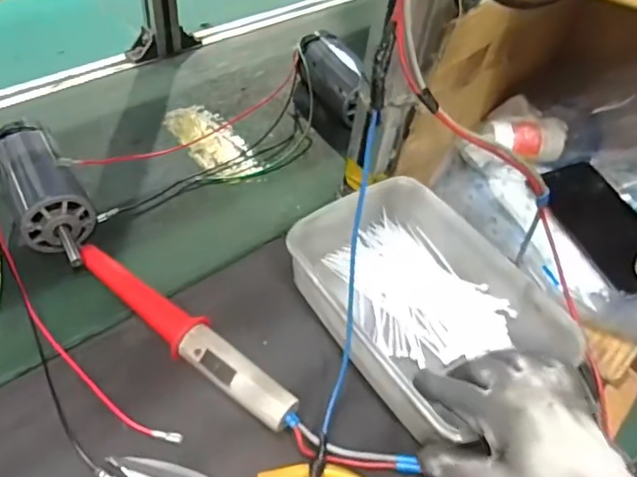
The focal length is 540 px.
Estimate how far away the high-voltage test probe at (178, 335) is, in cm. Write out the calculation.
Endpoints: (80, 251), (292, 413)
Actual size ≈ 22.7 cm
Apparent size = √((292 − 80)² + (413 − 251)²) = 267 px
Distance from the camera = focal length × actual size ÷ apparent size = 540 × 22.7 ÷ 267 = 45.9 cm
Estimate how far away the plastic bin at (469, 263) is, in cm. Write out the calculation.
Endpoints: (300, 219), (474, 440)
Actual size ≈ 24.2 cm
Apparent size = √((474 − 300)² + (440 − 219)²) = 281 px
Distance from the camera = focal length × actual size ÷ apparent size = 540 × 24.2 ÷ 281 = 46.5 cm
